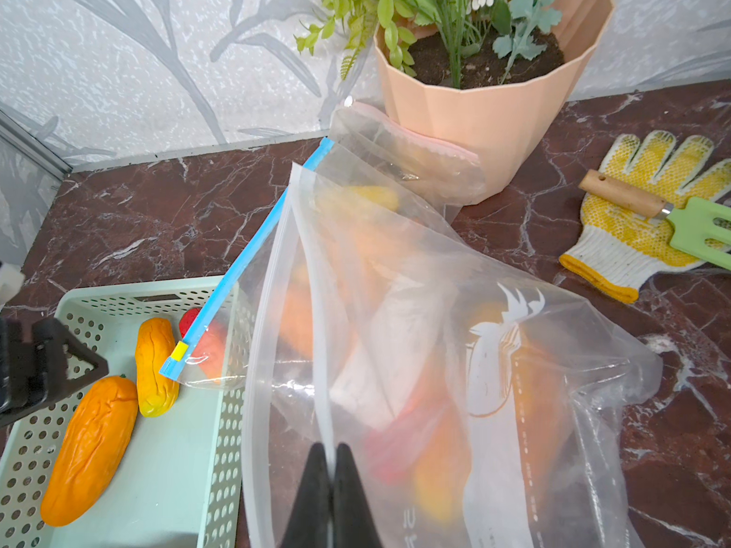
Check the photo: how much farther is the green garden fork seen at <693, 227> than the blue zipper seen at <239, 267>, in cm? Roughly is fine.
11 cm.
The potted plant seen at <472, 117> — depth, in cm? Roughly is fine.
29 cm.
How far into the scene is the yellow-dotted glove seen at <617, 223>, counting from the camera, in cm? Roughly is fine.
40 cm.
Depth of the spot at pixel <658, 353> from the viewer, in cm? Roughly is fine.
35 cm.
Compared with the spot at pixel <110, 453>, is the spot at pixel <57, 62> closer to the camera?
Nope.
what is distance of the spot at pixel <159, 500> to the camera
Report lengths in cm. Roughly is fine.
33 cm.
